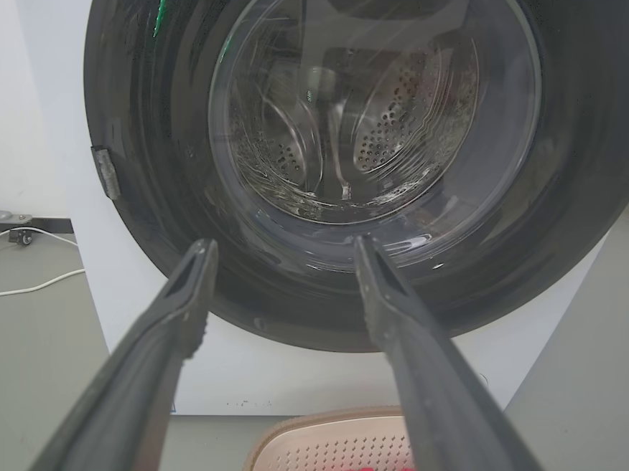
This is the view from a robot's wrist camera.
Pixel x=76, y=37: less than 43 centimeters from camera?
Yes.
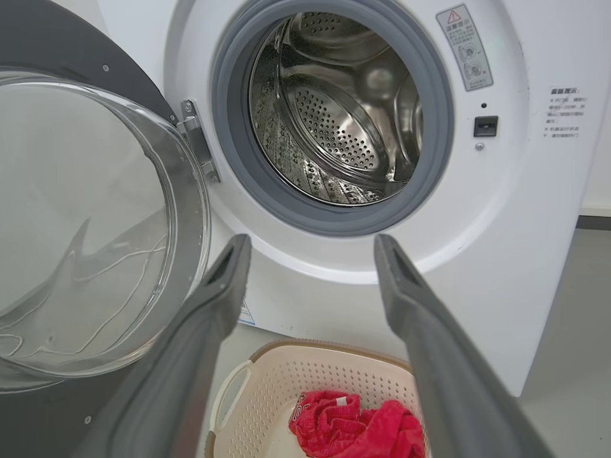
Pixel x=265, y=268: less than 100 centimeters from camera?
Yes.
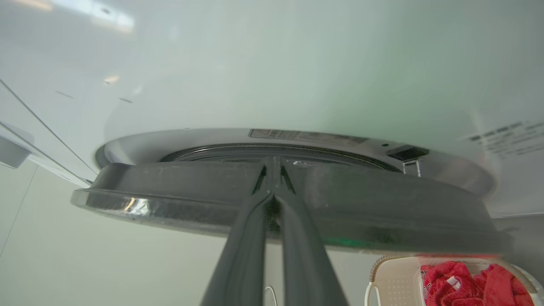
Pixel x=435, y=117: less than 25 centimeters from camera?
Yes.
